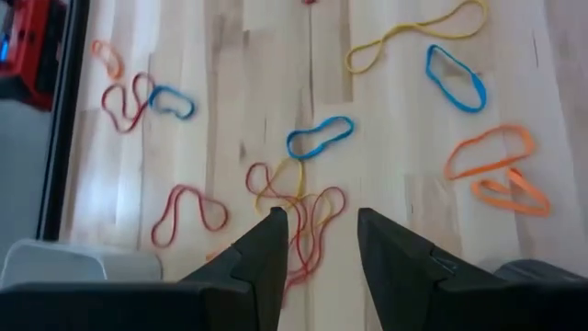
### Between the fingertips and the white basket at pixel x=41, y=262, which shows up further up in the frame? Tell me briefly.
In the frame, the fingertips appear further up.

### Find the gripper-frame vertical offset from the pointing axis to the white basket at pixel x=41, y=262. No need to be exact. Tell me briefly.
Roughly 15cm down.

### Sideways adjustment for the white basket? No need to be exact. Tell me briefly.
Roughly 29cm to the left.

